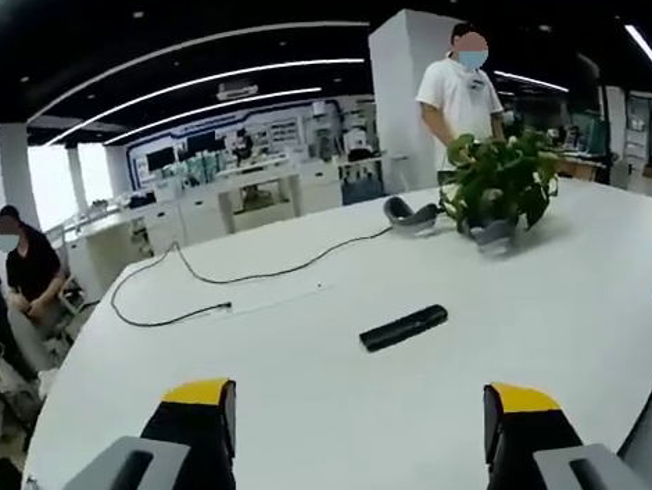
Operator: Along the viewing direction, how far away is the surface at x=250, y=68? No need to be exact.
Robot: 12ft or so.
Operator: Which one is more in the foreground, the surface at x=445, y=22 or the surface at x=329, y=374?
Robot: The nearer one is the surface at x=329, y=374.
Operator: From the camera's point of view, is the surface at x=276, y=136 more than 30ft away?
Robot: nope
